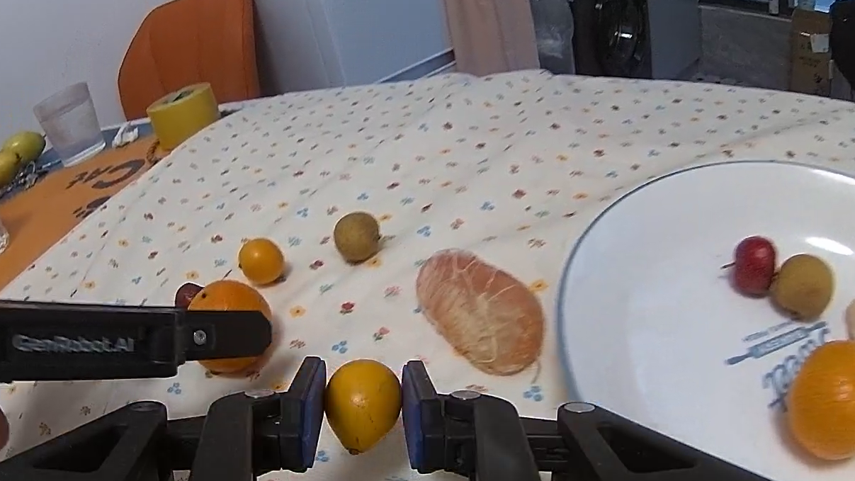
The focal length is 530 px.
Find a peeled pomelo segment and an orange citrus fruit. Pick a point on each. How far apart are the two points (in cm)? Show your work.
Peeled pomelo segment: pixel (479, 309), depth ≈ 21.3 cm
Orange citrus fruit: pixel (231, 296), depth ≈ 22.3 cm
Difference across the image ≈ 10.5 cm
Depth difference = 22.3 - 21.3 = 1.0 cm
Total distance = √(difference across the image² + depth difference²) = √(10.5² + 1.0²) = 10.5 cm
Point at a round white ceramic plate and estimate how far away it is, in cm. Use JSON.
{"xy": [657, 334], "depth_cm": 18.3}
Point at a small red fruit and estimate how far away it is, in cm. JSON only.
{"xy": [755, 258], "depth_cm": 17.6}
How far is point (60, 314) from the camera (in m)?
0.12
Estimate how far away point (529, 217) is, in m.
0.28
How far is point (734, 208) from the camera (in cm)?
20.3
